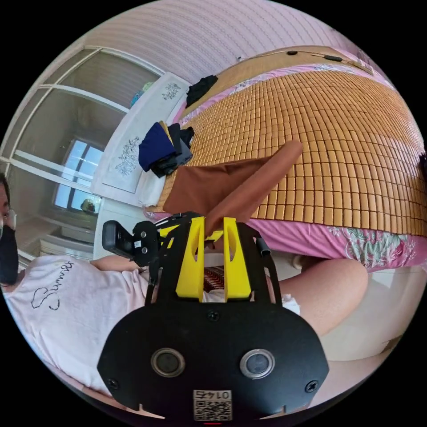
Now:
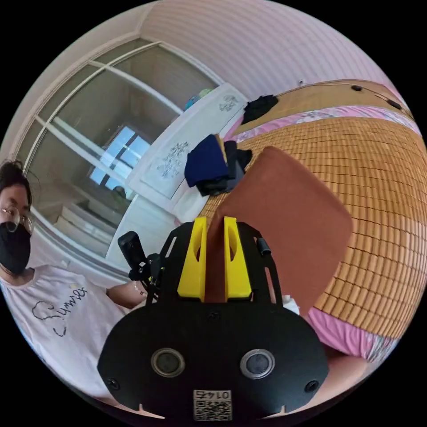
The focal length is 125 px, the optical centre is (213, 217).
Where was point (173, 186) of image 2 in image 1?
[133, 180]
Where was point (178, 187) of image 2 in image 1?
[139, 180]
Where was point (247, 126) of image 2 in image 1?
[190, 109]
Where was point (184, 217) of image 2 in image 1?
[148, 202]
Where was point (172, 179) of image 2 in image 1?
[131, 174]
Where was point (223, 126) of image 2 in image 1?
[169, 113]
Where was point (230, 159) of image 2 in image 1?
[175, 138]
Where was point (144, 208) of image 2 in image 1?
[113, 210]
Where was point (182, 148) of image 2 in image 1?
[134, 143]
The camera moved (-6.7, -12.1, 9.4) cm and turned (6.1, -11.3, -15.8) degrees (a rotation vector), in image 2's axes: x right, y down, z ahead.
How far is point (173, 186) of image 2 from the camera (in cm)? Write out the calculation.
In image 1: (133, 180)
Lens distortion: too large to triangulate
Depth ≈ 116.8 cm
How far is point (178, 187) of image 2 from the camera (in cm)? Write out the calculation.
In image 1: (139, 180)
Lens distortion: too large to triangulate
Depth ≈ 119.4 cm
